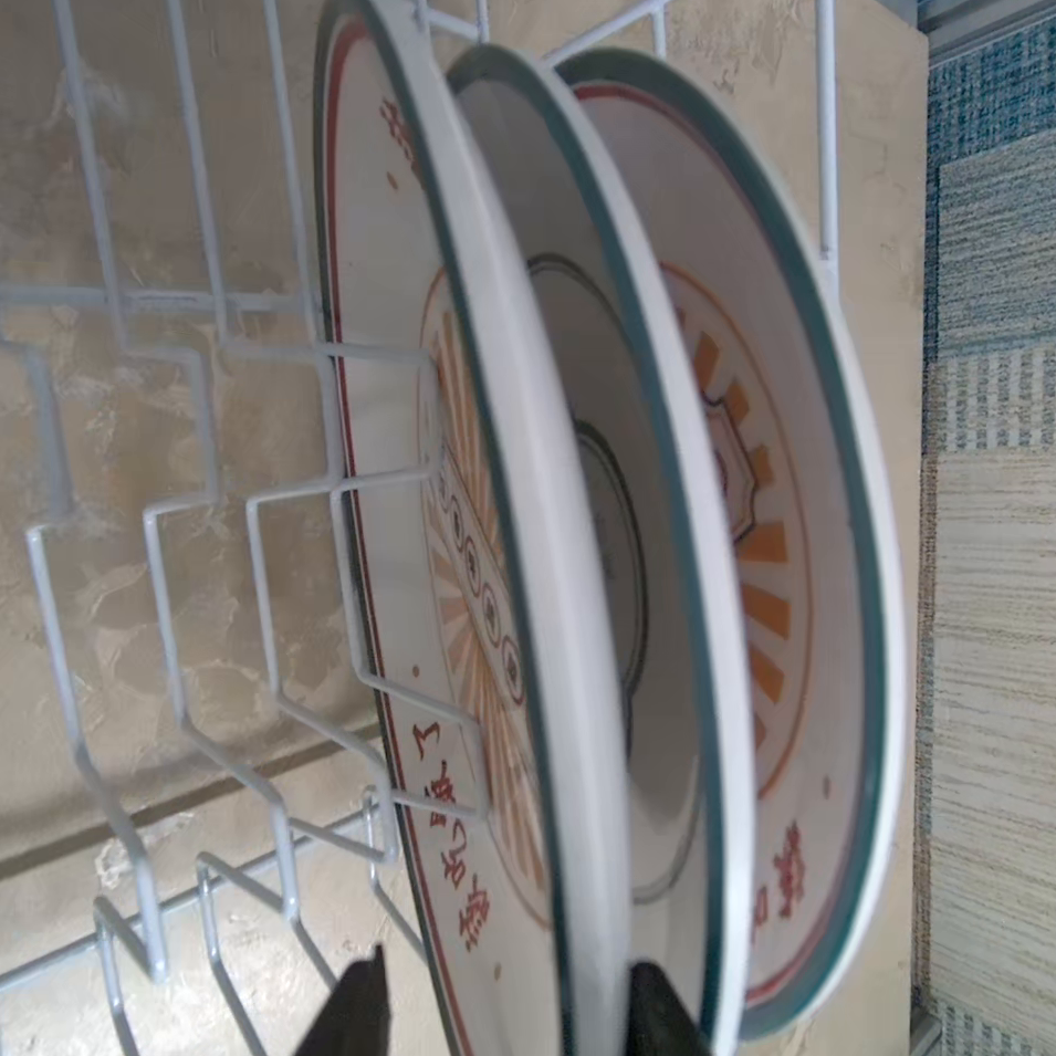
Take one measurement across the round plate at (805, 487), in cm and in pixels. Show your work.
Physical size ≈ 12.2 cm
Opposite edges: (686, 78), (853, 954)
Size in the image = √((853 − 686)² + (954 − 78)²) = 892 px
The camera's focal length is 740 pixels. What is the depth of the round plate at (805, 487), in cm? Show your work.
Distance from the camera = focal length × physical size / size in the image = 740 × 12.2 / 892 = 10.1 cm
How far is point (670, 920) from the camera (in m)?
0.100
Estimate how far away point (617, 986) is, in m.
0.078
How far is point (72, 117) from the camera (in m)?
0.189
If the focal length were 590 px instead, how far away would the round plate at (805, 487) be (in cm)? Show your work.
Distance from the camera = focal length × physical size / size in the image = 590 × 12.2 / 892 = 8.1 cm
